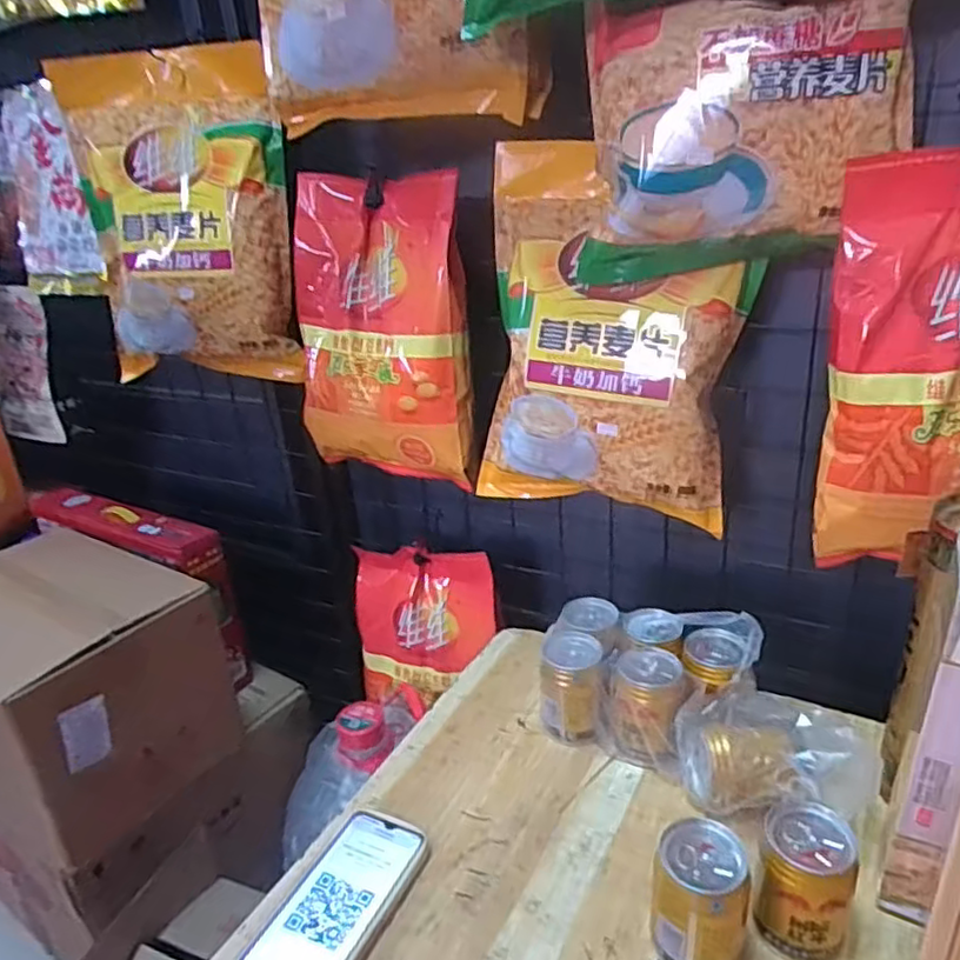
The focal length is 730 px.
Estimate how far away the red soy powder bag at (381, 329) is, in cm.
88.1
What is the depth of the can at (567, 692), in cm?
72.9
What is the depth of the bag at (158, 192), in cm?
90.6
